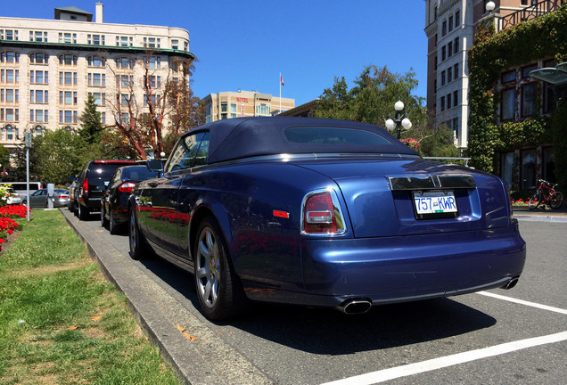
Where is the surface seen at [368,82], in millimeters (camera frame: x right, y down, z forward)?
(8215, -10624, 47312)

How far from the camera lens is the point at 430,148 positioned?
150ft

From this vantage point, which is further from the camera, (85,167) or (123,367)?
(85,167)

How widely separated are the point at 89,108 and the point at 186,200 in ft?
253

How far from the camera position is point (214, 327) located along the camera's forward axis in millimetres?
3627

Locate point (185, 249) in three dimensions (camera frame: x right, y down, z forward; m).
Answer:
(-0.86, 0.50, 4.32)

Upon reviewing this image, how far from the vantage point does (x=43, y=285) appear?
5074mm

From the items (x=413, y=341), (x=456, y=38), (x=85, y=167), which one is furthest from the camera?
(x=456, y=38)

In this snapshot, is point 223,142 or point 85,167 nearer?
point 223,142

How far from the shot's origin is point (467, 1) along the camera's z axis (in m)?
47.7

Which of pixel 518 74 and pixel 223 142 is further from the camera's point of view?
pixel 518 74

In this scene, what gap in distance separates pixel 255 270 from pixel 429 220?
3.83 ft

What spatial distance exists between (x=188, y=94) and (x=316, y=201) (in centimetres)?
3495

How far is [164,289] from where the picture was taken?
4797mm

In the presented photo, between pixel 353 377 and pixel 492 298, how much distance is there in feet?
8.06

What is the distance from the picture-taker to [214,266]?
12.4ft

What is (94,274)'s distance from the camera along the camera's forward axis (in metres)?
5.65

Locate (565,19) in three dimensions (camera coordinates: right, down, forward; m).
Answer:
(12.68, -7.79, 22.03)

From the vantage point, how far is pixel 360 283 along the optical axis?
284cm

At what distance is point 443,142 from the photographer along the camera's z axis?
155 ft

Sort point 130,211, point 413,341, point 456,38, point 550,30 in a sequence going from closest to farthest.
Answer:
point 413,341, point 130,211, point 550,30, point 456,38

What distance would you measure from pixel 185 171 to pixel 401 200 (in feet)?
7.73

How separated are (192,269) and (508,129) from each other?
25.1 metres
